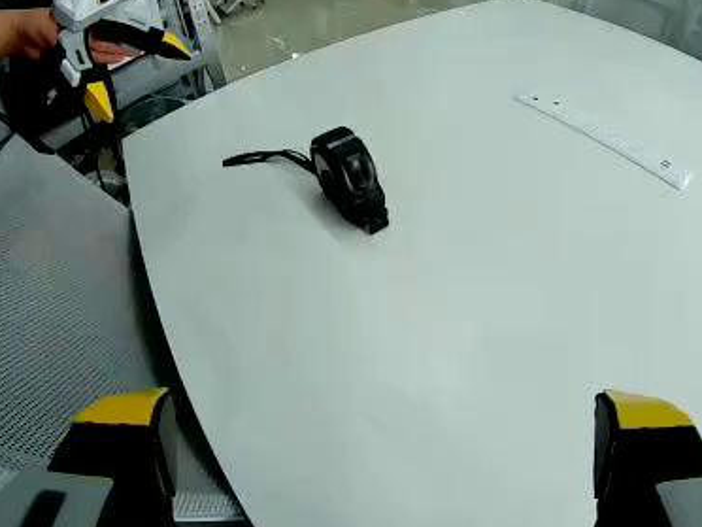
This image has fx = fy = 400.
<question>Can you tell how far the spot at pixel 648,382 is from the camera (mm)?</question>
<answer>257 mm.</answer>
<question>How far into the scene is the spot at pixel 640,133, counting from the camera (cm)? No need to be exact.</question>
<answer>45 cm.</answer>
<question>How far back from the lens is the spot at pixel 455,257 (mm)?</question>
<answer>374 mm.</answer>
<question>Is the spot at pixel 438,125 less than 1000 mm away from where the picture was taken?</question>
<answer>Yes.</answer>
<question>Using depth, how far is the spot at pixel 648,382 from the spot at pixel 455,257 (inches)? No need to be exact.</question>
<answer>9 in.</answer>
